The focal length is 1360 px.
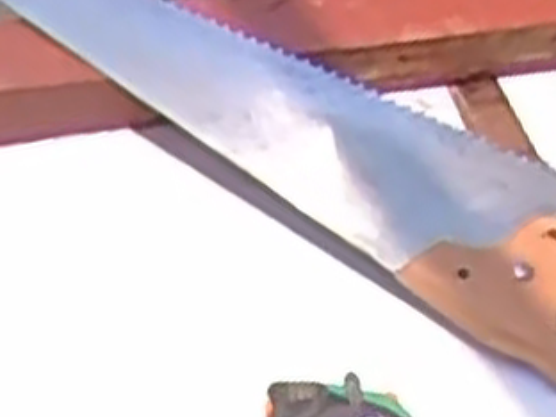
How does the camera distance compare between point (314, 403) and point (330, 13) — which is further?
point (330, 13)

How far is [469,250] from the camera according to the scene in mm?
706

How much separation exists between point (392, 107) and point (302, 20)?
0.239 ft

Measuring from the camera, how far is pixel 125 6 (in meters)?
0.80

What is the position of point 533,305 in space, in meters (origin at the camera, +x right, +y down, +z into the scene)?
(0.131, 0.050, 0.690)

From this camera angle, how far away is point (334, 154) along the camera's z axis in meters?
0.74

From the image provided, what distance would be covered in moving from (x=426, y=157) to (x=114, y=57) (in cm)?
18.0

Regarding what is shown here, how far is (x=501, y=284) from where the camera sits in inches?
27.36

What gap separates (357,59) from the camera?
0.79 meters

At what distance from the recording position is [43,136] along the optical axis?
2.520ft

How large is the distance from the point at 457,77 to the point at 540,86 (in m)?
0.05

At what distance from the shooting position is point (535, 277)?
0.69 m

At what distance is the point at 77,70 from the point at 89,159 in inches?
2.49

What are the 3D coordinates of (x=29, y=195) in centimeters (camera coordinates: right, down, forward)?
(-14.4, -0.8, 82.2)

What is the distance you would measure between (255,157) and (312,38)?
0.287 ft

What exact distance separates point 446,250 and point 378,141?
80mm

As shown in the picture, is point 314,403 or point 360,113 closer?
point 314,403

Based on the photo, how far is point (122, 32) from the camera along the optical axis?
76.9 cm

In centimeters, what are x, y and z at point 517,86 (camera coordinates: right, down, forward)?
(14.7, -7.5, 82.5)

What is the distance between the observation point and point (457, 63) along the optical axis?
819 mm
